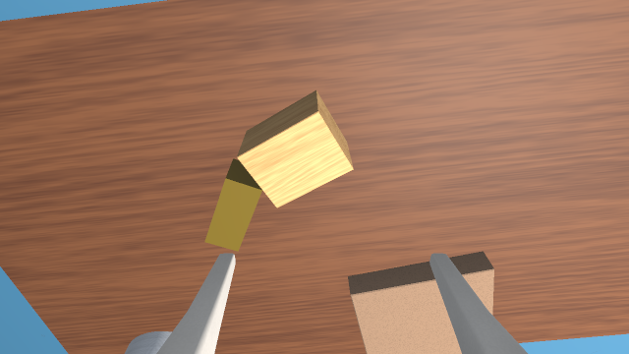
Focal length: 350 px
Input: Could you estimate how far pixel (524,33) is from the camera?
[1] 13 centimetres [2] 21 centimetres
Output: [2] 21 centimetres
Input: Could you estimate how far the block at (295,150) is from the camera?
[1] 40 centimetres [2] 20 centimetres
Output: [2] 20 centimetres
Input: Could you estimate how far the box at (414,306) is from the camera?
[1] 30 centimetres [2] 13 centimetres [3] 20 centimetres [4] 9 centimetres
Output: [1] 30 centimetres
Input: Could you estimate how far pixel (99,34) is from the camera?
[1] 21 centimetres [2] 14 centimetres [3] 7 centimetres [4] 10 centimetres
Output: [1] 21 centimetres
